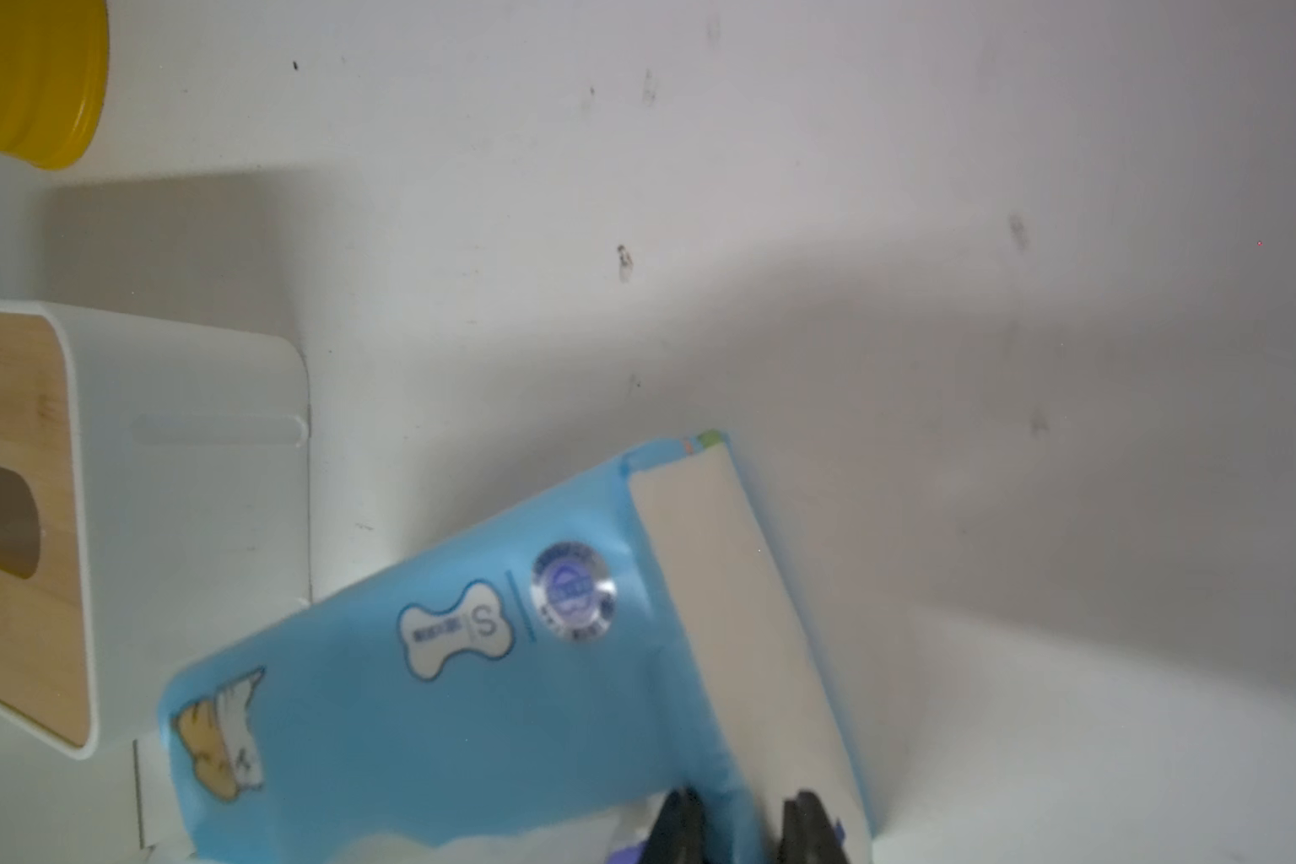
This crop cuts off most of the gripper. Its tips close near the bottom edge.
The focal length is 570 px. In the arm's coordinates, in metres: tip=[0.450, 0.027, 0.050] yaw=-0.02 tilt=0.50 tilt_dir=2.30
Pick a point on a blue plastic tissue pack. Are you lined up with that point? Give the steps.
Blue plastic tissue pack: pixel (532, 668)
Where the gripper would land: (733, 823)
Gap right in the image ≈ -0.034 m
Gap up in the image ≈ 0.023 m
Image right, in the arm's axes = (cos(yaw), sin(yaw)) = (cos(-0.02), sin(-0.02)) = (1.000, -0.020)
Image up, in the arm's axes = (-sin(yaw), cos(yaw)) = (0.020, 1.000)
Move = gap right × image right + gap up × image up = -0.034 × (1.000, -0.020) + 0.023 × (0.020, 1.000) = (-0.034, 0.024) m
Goal = tip + move = (0.450, 0.027) + (-0.034, 0.024) = (0.416, 0.051) m
Length of the move = √((-0.034)² + 0.024²) = 0.042 m
Lined up (within 0.02 m)? 0.042 ≥ 0.02, so no
